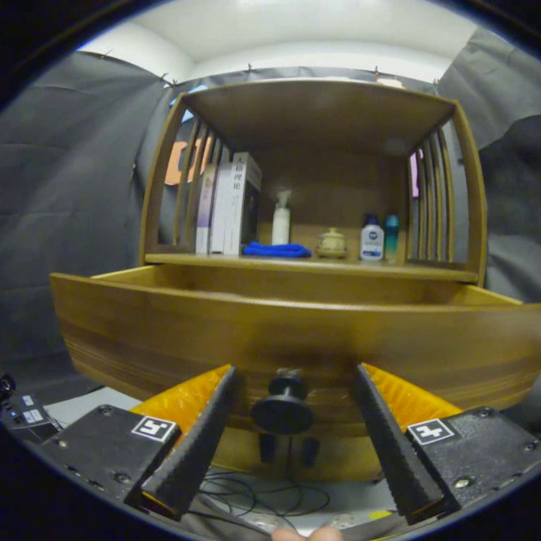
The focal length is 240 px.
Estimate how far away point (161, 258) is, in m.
0.332
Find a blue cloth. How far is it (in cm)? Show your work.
Location: (282, 250)
Endpoints: (243, 248), (309, 251)
Size in the image = sqrt((309 - 243)^2 + (251 - 248)^2) = 66 px
Actual size: about 14.4 cm
Depth = focal length * actual size / size in the image = 240 * 14.4 / 66 = 52.4 cm
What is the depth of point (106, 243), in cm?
89.8
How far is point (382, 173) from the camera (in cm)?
62.2
